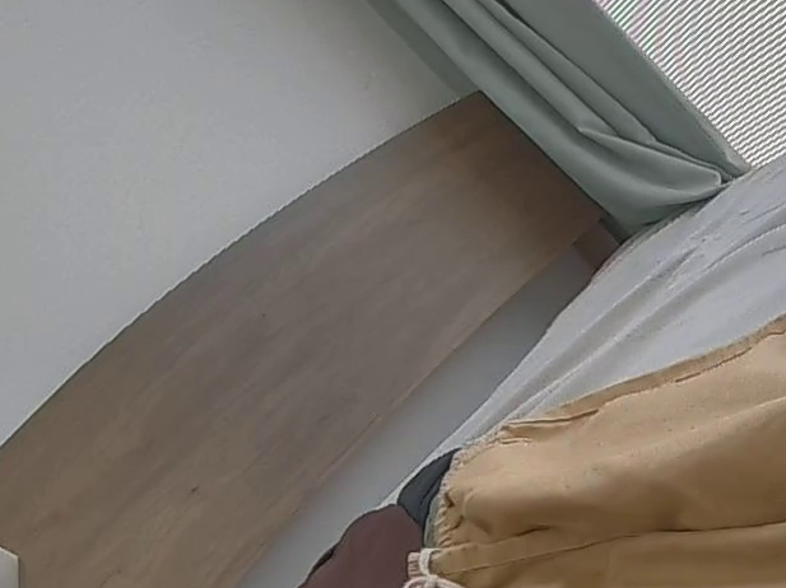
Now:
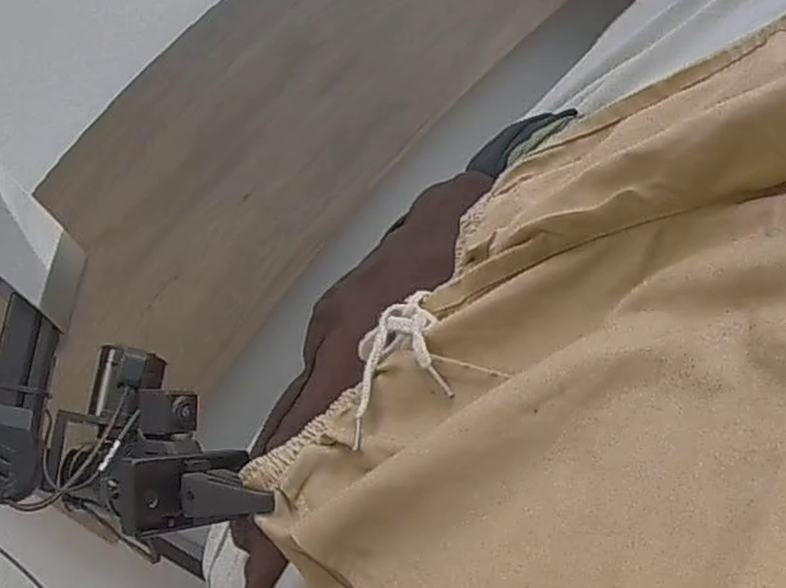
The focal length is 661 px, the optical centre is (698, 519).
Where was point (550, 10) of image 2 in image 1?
[502, 300]
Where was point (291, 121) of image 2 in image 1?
[241, 414]
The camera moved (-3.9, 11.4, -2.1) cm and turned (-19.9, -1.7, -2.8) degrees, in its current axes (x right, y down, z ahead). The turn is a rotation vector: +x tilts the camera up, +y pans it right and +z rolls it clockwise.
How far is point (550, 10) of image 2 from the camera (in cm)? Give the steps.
In image 1: (502, 300)
Lens distortion: too large to triangulate
Estimated depth: about 100.9 cm
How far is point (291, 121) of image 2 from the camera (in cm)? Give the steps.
In image 1: (241, 414)
Lens distortion: too large to triangulate
Estimated depth: about 80.1 cm
